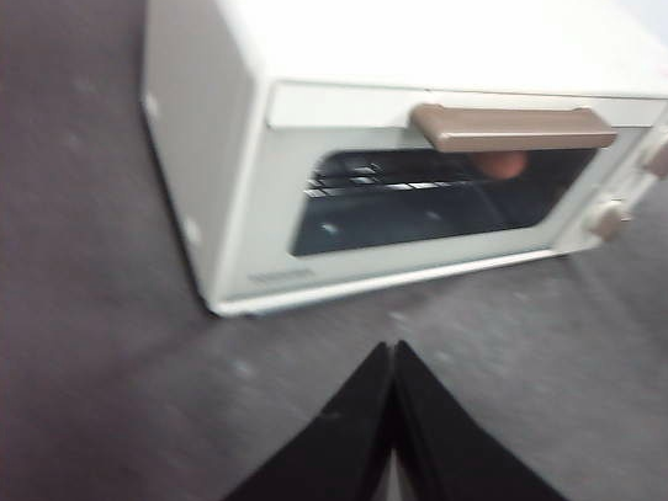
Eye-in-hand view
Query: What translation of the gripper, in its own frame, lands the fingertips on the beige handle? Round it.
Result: right 0.06 metres / up 0.01 metres / forward 0.19 metres
